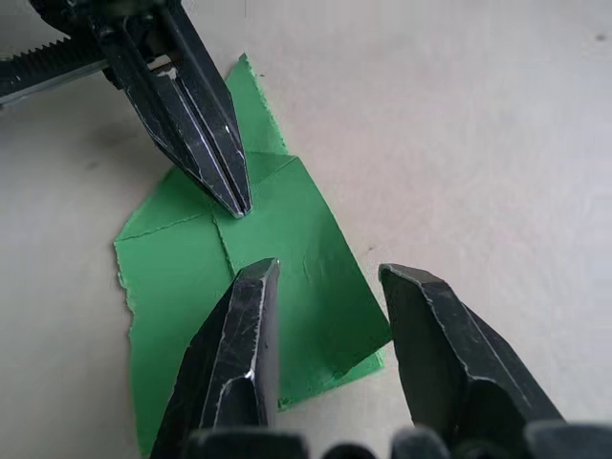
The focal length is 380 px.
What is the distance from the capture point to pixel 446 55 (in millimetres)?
167

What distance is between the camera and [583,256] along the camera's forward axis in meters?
0.123

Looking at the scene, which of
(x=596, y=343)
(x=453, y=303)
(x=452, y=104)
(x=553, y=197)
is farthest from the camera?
(x=452, y=104)

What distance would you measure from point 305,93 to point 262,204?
0.059 metres

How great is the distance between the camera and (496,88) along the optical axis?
0.157 m

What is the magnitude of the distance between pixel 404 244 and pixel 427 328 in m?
0.060

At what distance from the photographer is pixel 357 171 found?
0.145 metres

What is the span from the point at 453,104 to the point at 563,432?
13.9 cm

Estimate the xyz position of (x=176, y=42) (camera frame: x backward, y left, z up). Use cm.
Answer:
(-12.6, 4.4, 6.3)

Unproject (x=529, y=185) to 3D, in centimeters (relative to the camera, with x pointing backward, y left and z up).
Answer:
(-13.6, -8.2, 1.5)

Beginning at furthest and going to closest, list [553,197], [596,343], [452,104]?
[452,104] → [553,197] → [596,343]

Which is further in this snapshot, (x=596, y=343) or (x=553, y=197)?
(x=553, y=197)

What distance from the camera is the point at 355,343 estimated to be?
0.112 m

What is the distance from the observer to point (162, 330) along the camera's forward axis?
0.408 ft

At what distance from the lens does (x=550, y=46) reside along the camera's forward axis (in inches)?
6.45

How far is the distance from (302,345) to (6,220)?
13.2 cm

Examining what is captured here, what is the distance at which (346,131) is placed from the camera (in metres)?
0.154

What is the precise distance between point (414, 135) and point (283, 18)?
95mm

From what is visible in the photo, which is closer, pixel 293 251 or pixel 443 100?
pixel 293 251

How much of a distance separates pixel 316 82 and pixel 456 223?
88 mm

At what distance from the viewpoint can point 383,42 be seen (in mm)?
174

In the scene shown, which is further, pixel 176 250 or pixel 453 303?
pixel 176 250

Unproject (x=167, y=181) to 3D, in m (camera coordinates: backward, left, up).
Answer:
(-0.150, 0.056, 0.019)
